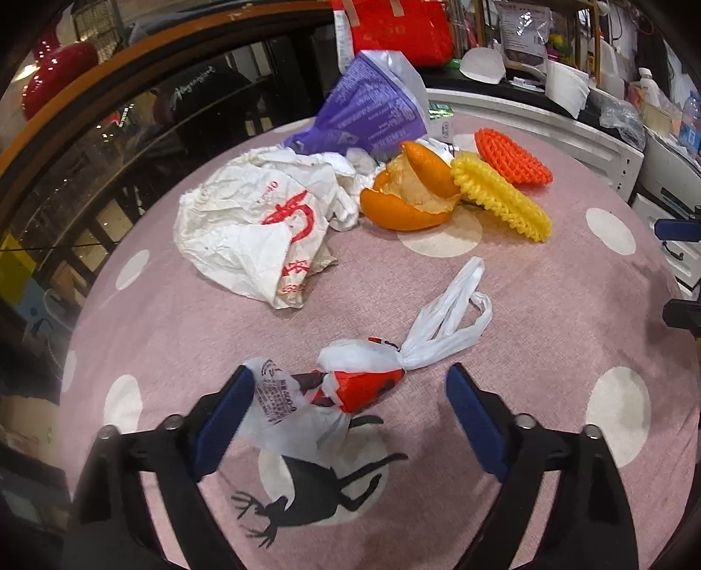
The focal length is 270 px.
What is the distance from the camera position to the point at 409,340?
13.9 centimetres

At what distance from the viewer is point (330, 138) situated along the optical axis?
197mm

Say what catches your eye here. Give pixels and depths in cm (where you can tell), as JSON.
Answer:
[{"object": "crumpled white paper bag", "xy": [254, 236], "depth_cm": 17.0}, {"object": "yellow foam net", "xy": [504, 197]}, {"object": "orange foam net", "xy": [512, 155]}, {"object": "purple packet", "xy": [367, 109], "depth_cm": 17.6}, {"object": "glass display case", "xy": [109, 145]}, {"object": "pink dotted tablecloth", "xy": [546, 315], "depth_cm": 14.3}]

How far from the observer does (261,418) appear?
109 millimetres

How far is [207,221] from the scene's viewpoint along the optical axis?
0.187 meters

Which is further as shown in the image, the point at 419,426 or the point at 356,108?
the point at 356,108

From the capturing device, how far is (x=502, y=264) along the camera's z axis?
17.3 centimetres

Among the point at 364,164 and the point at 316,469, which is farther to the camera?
the point at 364,164

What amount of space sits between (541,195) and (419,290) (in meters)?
0.181

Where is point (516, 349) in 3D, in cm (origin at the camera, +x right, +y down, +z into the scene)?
(9.8, 3.3, 13.7)

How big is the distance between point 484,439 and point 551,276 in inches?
5.91

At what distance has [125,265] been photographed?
0.286 meters

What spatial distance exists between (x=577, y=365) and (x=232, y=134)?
1.332 metres

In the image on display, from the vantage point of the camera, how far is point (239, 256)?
0.171 metres

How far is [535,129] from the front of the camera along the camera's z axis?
0.404 m

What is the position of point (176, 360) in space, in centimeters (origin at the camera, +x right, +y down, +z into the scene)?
(-13.9, 5.2, 17.6)

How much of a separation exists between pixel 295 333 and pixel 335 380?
66 mm

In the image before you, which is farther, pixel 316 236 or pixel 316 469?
pixel 316 236
